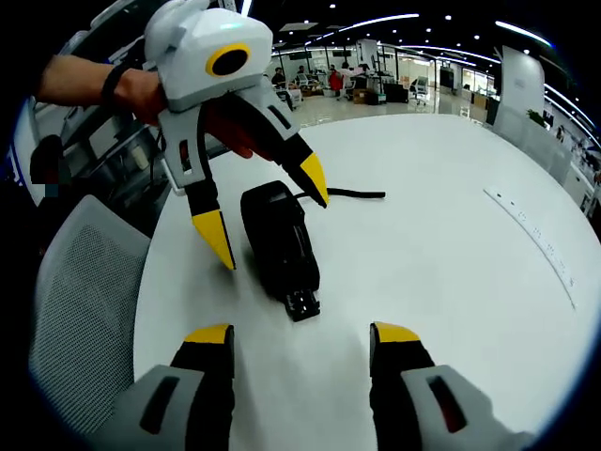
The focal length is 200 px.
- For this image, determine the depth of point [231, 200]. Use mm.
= 308
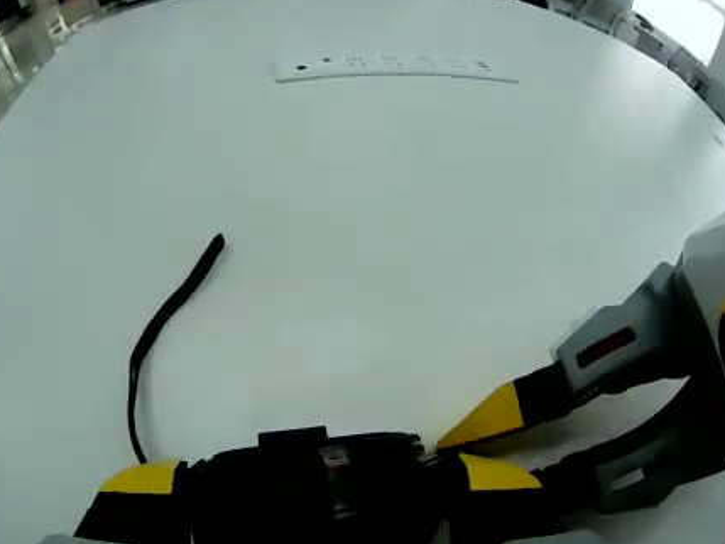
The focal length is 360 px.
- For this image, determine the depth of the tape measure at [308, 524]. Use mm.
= 71
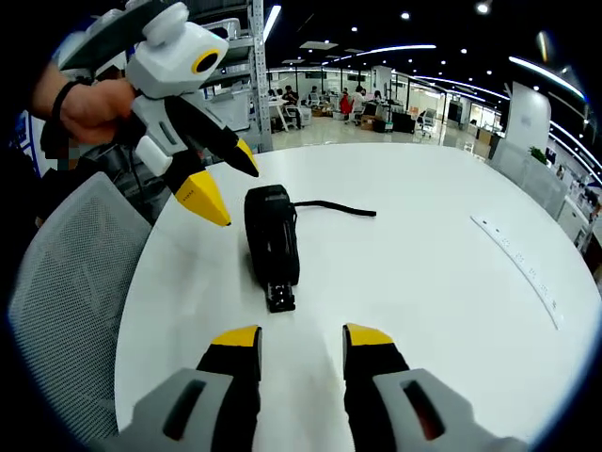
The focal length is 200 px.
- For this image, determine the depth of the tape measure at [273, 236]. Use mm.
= 174
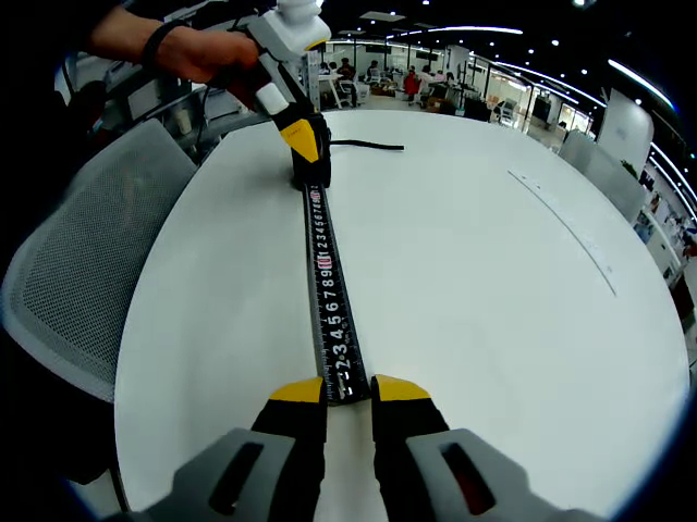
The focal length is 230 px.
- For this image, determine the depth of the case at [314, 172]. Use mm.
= 246
